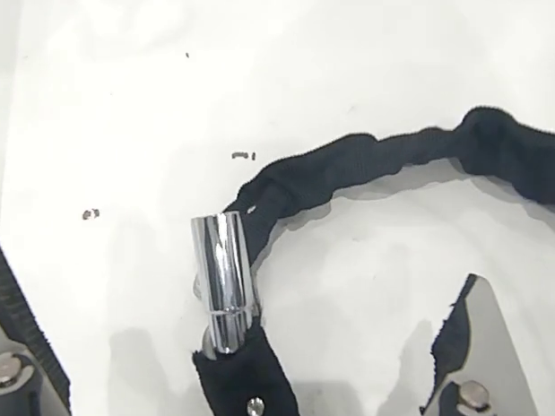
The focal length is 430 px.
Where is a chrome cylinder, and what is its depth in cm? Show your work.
Location: (225, 279)
Opposite edges: (210, 215), (236, 351)
Size in the image = √((236 - 210)² + (351 - 215)²) = 138 px
True size ≈ 4.7 cm
Distance from the camera = focal length × true size / size in the image = 430 × 4.7 / 138 = 14.6 cm
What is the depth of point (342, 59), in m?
0.213
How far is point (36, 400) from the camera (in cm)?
7.8
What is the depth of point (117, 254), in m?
0.198
